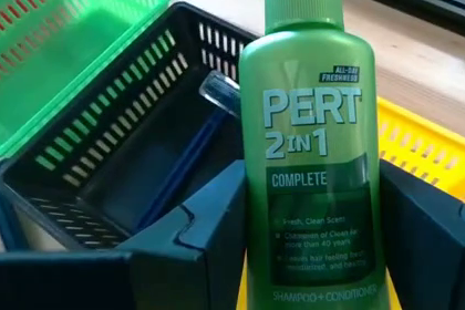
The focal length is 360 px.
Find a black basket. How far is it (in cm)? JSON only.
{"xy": [85, 176], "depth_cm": 23.0}
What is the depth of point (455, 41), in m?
0.285
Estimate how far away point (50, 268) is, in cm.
3.5
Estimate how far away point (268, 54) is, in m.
0.083
